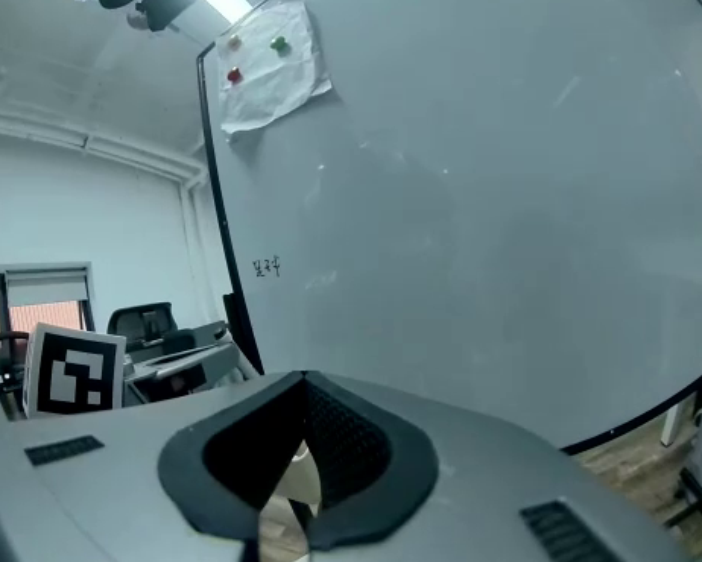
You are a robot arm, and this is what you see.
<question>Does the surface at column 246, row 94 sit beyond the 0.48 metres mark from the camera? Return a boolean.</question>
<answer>False</answer>
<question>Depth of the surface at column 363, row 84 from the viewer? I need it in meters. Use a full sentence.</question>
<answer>Seen from the camera, the surface at column 363, row 84 lies at a depth of 0.238 metres.</answer>
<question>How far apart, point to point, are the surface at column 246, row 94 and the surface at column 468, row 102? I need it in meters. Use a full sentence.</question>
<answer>The straight-line distance between the surface at column 246, row 94 and the surface at column 468, row 102 is 0.333 metres.</answer>
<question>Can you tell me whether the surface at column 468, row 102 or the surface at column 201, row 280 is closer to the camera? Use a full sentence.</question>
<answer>For the surface at column 468, row 102 versus the surface at column 201, row 280, closer to the camera is the surface at column 468, row 102.</answer>
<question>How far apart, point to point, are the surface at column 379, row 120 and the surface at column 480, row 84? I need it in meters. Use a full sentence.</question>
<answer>The distance separating the surface at column 379, row 120 and the surface at column 480, row 84 is roughly 0.130 metres.</answer>
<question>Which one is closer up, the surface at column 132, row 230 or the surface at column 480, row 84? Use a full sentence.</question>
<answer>Comparing the surface at column 132, row 230 with the surface at column 480, row 84, the nearer to the camera is the surface at column 480, row 84.</answer>
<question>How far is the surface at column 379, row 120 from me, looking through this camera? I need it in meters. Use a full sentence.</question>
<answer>In this image, the depth of the surface at column 379, row 120 is roughly 0.242 metres.</answer>
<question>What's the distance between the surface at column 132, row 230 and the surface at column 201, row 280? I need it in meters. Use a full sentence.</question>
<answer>The distance from the surface at column 132, row 230 to the surface at column 201, row 280 is 0.894 metres.</answer>
